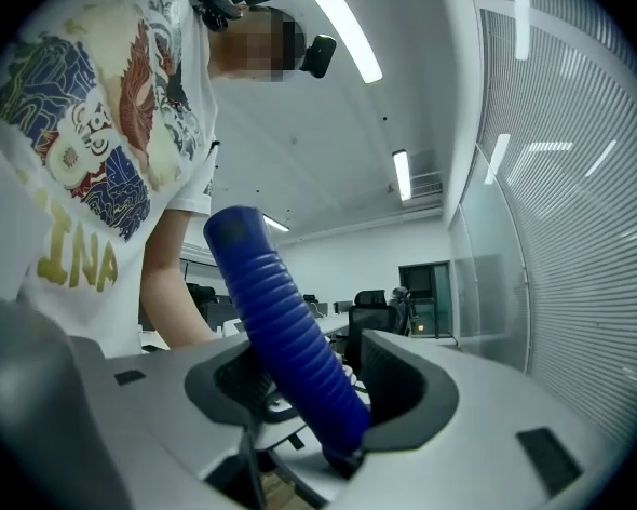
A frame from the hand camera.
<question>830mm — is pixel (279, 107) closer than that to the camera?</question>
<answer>no</answer>
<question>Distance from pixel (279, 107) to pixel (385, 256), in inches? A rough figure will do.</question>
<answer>My estimate is 152in.</answer>
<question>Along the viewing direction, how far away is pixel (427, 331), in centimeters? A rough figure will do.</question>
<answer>I'd say 329cm.</answer>
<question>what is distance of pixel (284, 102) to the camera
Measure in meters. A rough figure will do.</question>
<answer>The depth is 1.75m.</answer>
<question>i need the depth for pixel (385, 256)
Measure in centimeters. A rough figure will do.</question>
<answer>It's about 400cm away.</answer>
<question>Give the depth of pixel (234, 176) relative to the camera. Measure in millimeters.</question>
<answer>It's 2908mm away.</answer>
